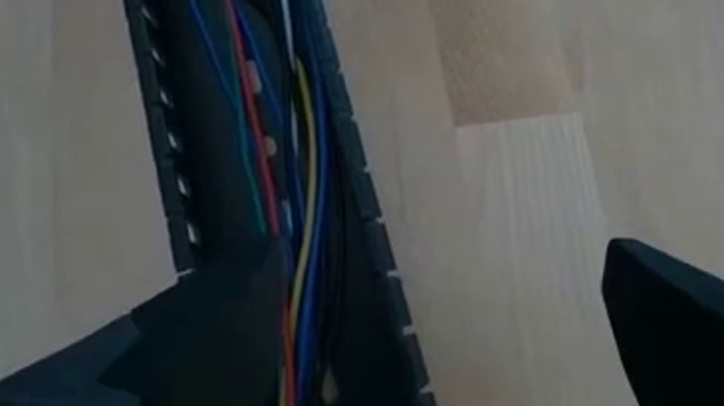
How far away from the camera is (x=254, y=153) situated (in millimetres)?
207

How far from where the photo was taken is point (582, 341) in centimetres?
20.3

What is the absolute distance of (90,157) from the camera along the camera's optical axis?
8.45 inches

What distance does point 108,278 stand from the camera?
20.7 cm

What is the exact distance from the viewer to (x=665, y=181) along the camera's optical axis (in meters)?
0.21

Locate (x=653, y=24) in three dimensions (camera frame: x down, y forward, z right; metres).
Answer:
(-0.064, 0.225, 0.105)

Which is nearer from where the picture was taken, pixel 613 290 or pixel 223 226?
pixel 613 290

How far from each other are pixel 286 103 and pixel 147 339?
146mm

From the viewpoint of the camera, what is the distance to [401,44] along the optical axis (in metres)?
0.22

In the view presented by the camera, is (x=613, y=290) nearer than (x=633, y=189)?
Yes

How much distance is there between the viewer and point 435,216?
0.692 feet

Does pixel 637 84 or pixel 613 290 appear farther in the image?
pixel 637 84

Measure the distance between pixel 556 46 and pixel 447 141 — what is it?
0.176ft

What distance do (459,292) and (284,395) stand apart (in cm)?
6.2

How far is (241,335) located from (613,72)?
0.598ft

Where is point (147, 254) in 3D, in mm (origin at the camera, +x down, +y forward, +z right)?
(16, 209, -68)

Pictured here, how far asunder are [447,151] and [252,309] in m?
0.14

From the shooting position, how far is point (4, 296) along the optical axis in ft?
0.68

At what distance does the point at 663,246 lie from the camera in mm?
209

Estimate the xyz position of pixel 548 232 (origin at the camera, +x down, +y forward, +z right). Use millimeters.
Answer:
(10, 210, 61)

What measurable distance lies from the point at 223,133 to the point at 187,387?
0.15 metres
